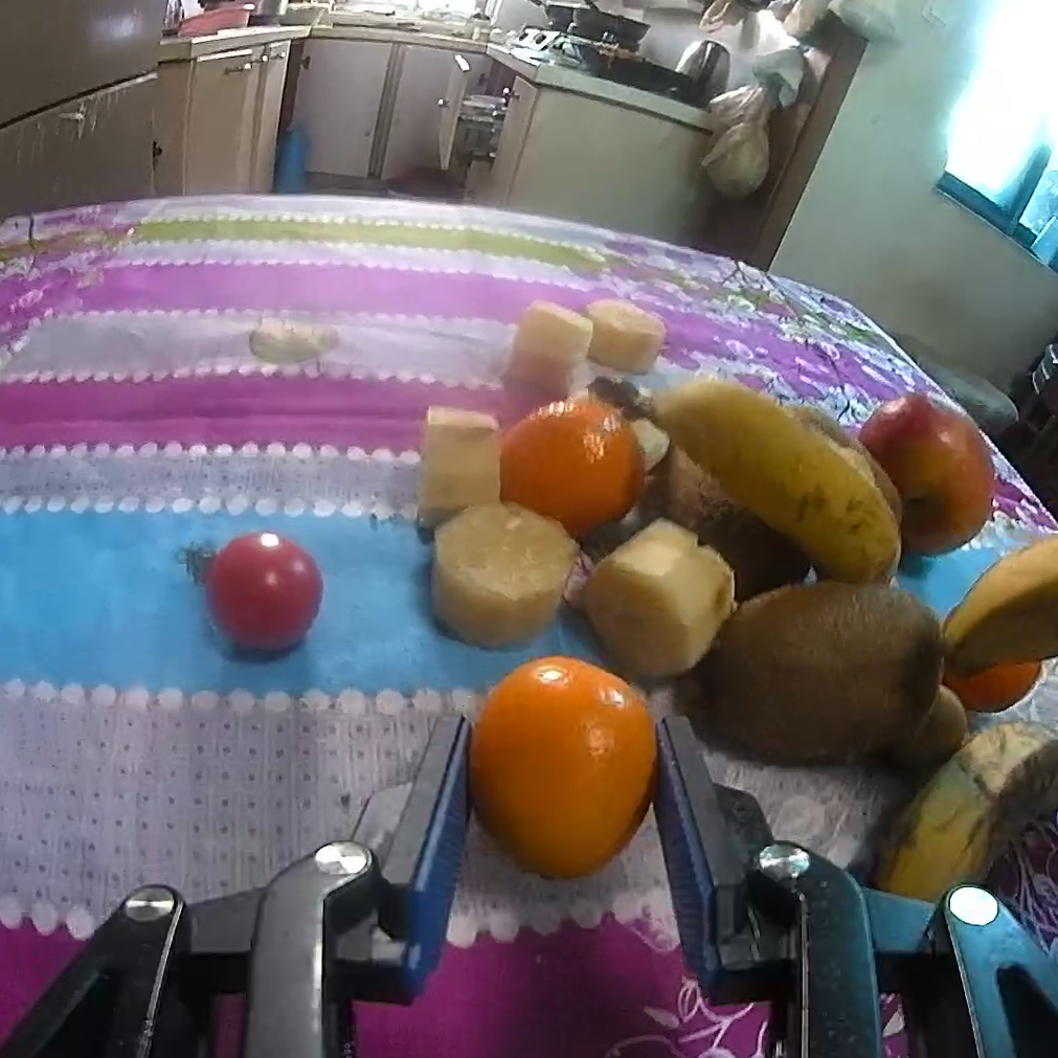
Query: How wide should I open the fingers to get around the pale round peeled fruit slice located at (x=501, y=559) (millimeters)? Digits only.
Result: 33
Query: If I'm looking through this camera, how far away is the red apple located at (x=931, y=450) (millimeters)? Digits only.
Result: 211
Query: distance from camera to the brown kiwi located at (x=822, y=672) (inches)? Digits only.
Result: 5.5
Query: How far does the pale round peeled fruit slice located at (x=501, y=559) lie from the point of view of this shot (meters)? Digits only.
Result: 0.157
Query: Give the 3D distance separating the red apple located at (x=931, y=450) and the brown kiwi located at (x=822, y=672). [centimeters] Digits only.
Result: 13.0
